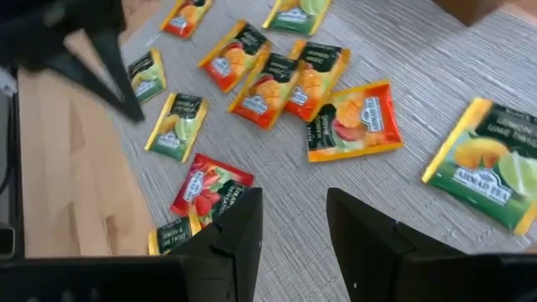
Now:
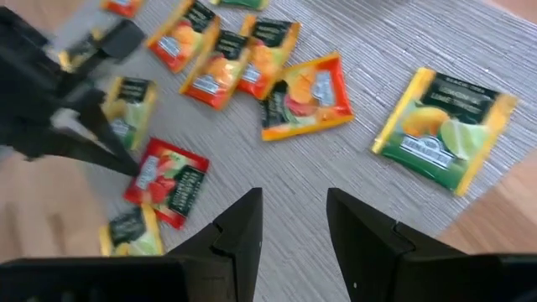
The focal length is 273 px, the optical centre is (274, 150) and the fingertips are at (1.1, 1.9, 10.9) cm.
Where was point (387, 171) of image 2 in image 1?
[437, 202]
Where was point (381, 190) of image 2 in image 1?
[430, 221]
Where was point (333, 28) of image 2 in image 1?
[384, 55]
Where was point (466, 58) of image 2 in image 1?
[530, 90]
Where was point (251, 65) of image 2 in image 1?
[299, 88]
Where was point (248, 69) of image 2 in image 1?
[297, 91]
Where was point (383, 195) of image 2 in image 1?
[433, 226]
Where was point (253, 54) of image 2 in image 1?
[302, 77]
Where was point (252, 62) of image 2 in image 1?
[300, 85]
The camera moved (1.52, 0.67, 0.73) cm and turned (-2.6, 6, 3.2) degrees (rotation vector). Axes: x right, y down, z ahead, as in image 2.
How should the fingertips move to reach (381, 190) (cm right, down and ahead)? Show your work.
Same point in image 1: (430, 221)
Lens distortion: small, but the parallax is too slight for a reliable depth
Depth ≈ 19.7 cm
Right of the camera = (x - centre x) * depth / focal length = (381 - 274) * 19.7 / 273 = 7.7 cm
Down from the camera = (y - centre y) * depth / focal length = (190 - 150) * 19.7 / 273 = 2.9 cm
Offset = (right, down, depth) - fingertips = (7.7, 2.9, 19.7) - (1.1, 1.9, 10.9) = (6.6, 1.0, 8.8) cm
Between the fingers? no
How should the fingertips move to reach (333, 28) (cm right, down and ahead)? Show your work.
Same point in image 1: (384, 55)
Lens distortion: small
Corrected for the turn = (384, 55) rotated by (2.6, -6, -3.2) degrees = (348, 39)
Disparity in x = 348 - 333 = 15 px
Pixels from centre = 348 - 274 = 74 px
Depth = (focal length * move right - pixels from centre * move ahead) / disparity = (273 * 1.52 - 74 * 0.73) / 15 = (414.96 - 54.02) / 15 = 360.94 / 15 = 24.1 cm
Right of the camera ≈ 5.3 cm
Down from the camera ≈ -10.9 cm
Offset = (right, down, depth) - fingertips = (5.3, -10.9, 24.1) - (1.1, 1.9, 10.9) = (4.2, -12.8, 13.2) cm
Between the fingers? no
